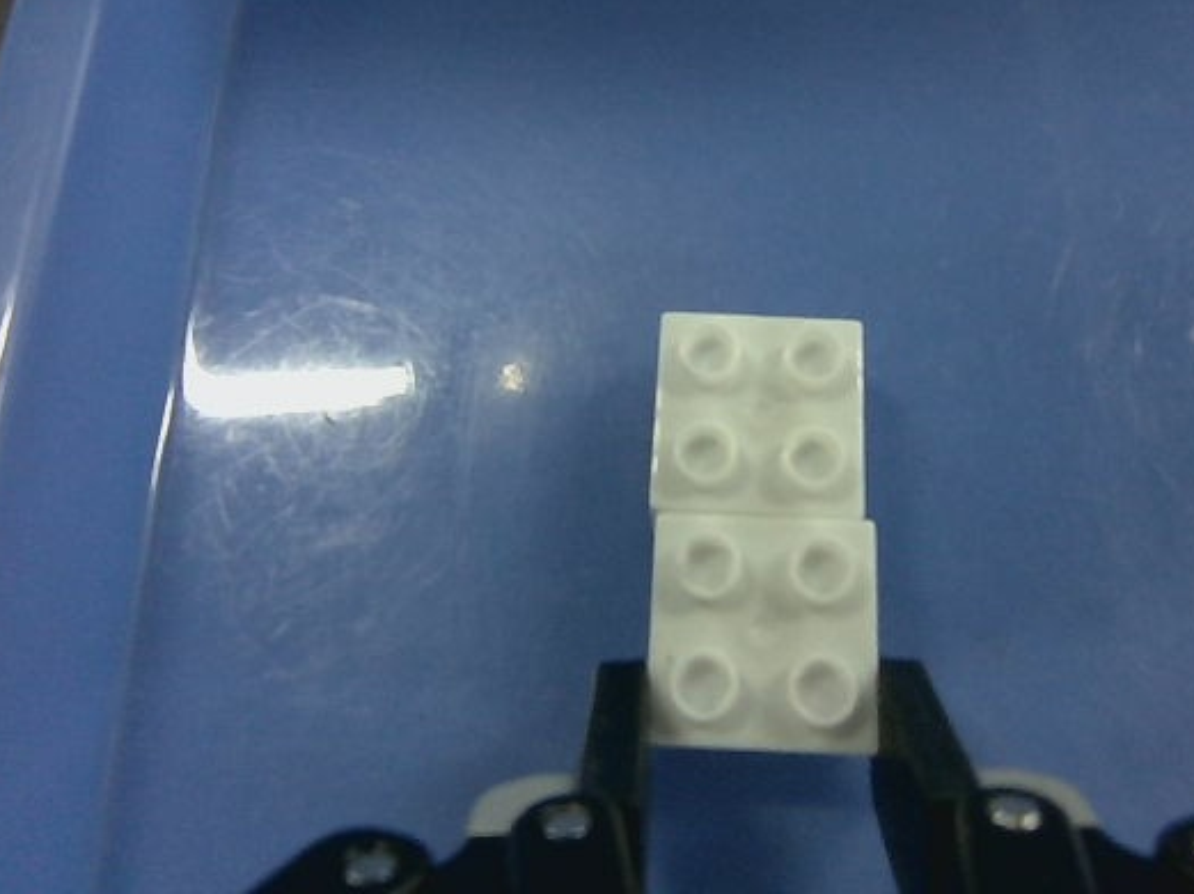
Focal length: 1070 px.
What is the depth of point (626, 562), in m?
0.174
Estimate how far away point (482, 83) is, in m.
0.210
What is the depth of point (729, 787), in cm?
16.1
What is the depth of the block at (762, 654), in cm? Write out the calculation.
Real size ≈ 3.1 cm
Edges: (760, 749), (767, 517)
Size in the image = √((767 - 760)² + (749 - 517)²) = 232 px
Depth = focal length · real size / size in the image = 1070 · 3.1 / 232 = 14.3 cm
